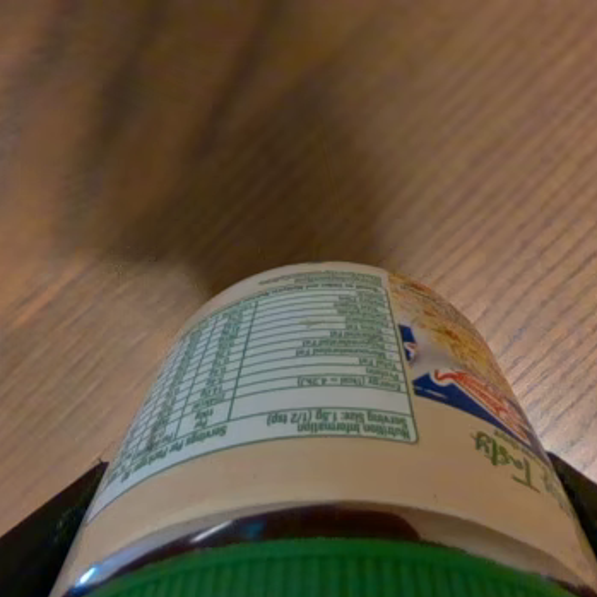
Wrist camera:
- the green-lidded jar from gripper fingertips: 4.4 cm
